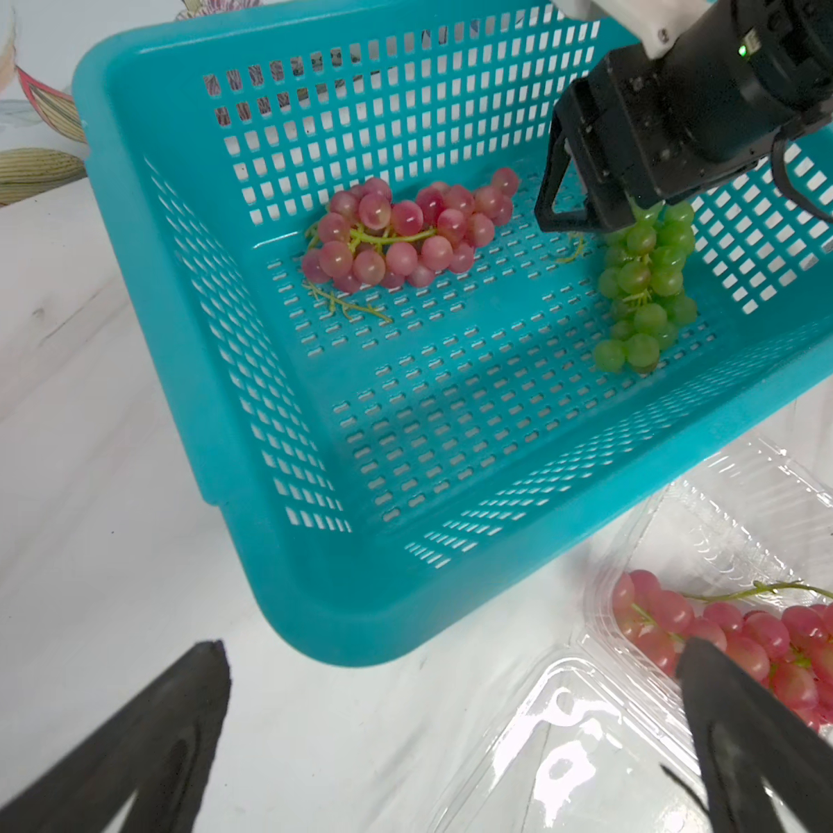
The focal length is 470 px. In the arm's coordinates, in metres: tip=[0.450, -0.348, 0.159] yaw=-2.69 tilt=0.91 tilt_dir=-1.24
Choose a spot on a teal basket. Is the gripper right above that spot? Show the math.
Teal basket: at (343, 619)
Going straight down, the gripper lands at: (410, 649)
Error right in the picture ~ -0.027 m
Error up in the picture ~ 0.010 m
Picture right, in the arm's axes = (cos(yaw), sin(yaw)) = (cos(-2.69), sin(-2.69)) = (-0.900, -0.436)
Picture up, in the arm's axes = (-sin(yaw), cos(yaw)) = (0.436, -0.900)
Move = error right * picture right + error up * picture up = -0.027 * (-0.900, -0.436) + 0.010 * (0.436, -0.900) = (0.029, 0.003) m
Target = tip + move = (0.450, -0.348) + (0.029, 0.003) = (0.479, -0.345) m
Length of the move = sqrt(0.029**2 + 0.003**2) = 0.029 m
Lined up (within 0.02 m)? 0.029 >= 0.02, so no
